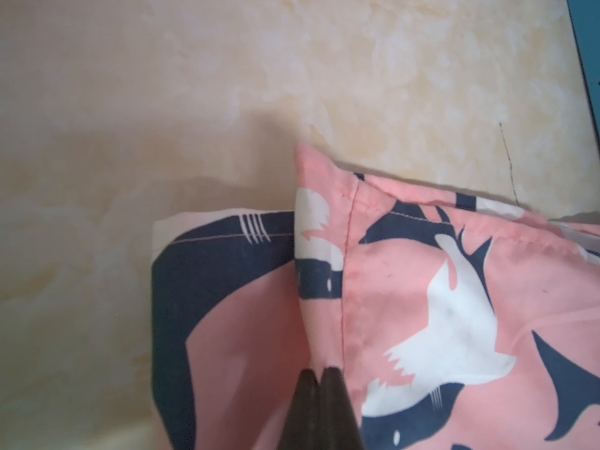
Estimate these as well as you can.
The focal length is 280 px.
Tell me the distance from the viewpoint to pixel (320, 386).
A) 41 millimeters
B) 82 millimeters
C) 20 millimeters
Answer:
B
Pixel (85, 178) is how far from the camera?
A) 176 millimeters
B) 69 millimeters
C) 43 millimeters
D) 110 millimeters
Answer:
D
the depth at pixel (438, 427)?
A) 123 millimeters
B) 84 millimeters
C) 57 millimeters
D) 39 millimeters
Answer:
A
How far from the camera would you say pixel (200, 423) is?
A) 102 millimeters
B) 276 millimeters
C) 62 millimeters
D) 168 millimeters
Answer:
A
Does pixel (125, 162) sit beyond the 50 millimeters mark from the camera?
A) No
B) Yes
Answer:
B
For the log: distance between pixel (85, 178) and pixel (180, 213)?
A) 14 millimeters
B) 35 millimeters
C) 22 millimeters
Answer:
B
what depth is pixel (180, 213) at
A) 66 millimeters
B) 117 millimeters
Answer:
B
